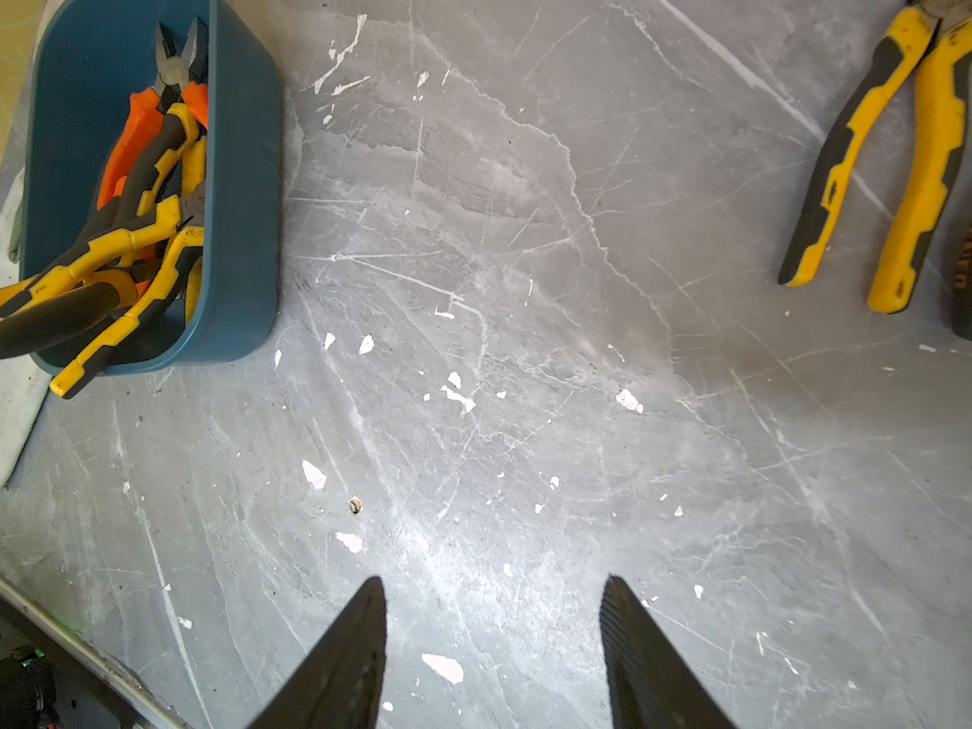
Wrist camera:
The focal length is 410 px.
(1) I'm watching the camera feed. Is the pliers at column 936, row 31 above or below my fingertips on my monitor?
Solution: above
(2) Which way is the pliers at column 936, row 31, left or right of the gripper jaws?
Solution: right
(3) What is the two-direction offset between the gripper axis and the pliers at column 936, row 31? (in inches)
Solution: right: 8.0 in and up: 5.2 in
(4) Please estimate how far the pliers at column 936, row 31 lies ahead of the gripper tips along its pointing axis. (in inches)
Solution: approx. 6.6 in
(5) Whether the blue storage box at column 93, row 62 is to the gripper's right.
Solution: no
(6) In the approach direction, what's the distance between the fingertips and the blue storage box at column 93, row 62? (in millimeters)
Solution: approx. 291 mm
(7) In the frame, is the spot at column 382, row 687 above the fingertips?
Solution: no
